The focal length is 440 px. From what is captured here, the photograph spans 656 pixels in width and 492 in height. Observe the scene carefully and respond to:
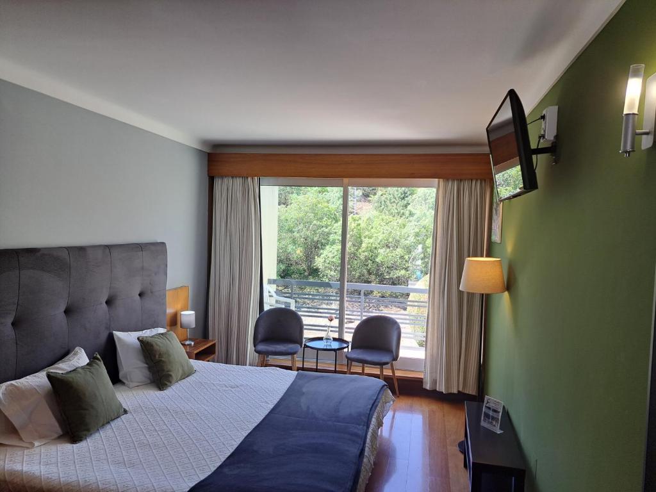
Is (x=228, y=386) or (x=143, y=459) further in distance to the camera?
(x=228, y=386)

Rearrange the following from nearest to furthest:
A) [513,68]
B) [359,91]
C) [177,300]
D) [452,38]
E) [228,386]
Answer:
[452,38] < [513,68] < [359,91] < [228,386] < [177,300]

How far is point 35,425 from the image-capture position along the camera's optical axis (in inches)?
94.8

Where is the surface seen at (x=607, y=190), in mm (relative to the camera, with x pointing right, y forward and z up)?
(990, 1559, 196)

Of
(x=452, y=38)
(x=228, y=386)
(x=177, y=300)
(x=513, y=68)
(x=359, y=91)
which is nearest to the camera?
(x=452, y=38)

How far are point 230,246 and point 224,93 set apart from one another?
242 centimetres

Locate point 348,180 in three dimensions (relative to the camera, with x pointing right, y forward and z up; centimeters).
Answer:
(23, 501, 74)

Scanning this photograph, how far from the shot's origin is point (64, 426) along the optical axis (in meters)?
2.50

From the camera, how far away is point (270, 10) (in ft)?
5.95

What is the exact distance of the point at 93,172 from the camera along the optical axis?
10.8 ft

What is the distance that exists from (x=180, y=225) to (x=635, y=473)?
4.17 meters

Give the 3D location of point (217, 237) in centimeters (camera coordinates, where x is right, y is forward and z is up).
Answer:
(-129, 515, 9)

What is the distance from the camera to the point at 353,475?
2.29 meters

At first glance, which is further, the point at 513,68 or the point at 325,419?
the point at 325,419

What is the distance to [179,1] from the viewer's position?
1773 millimetres

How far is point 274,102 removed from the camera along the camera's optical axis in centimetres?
318

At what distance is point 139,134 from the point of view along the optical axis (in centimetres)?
383

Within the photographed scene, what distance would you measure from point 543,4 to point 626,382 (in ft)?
4.56

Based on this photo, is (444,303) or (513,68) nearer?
(513,68)

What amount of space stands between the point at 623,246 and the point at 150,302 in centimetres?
353

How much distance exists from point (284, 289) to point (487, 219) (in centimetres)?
245

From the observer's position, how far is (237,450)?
2463mm

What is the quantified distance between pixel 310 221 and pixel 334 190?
0.46m
